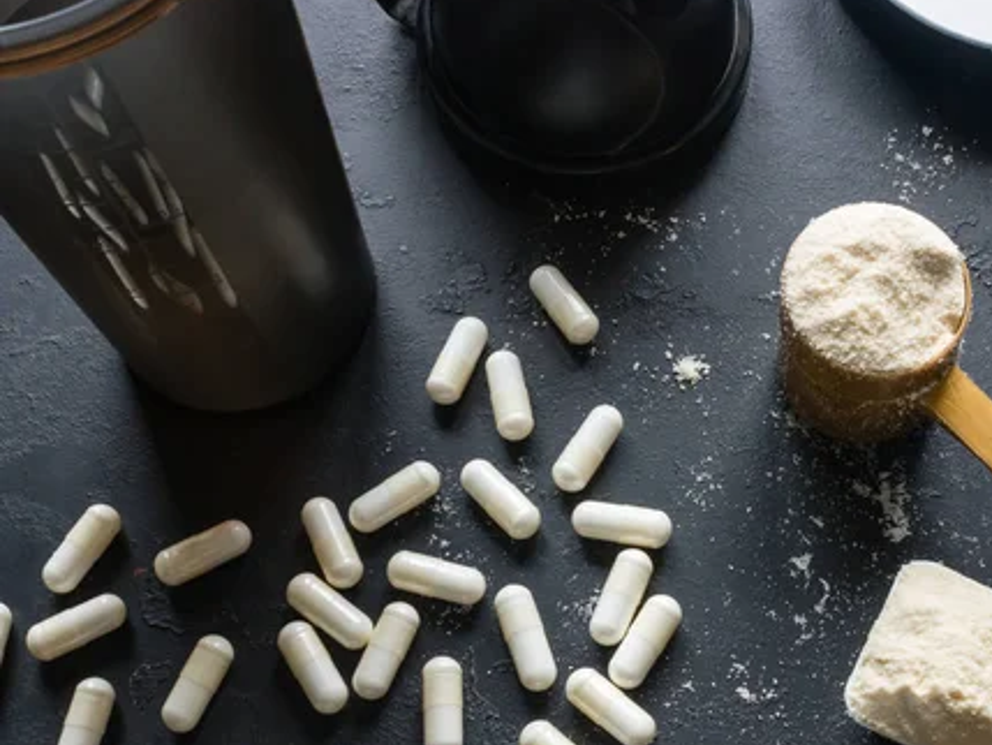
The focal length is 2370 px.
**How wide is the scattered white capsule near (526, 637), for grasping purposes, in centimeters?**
0.8

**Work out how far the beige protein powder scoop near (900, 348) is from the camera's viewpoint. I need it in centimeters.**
47.6

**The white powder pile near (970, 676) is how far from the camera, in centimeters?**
46.6

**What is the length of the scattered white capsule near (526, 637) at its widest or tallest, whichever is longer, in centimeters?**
2.3

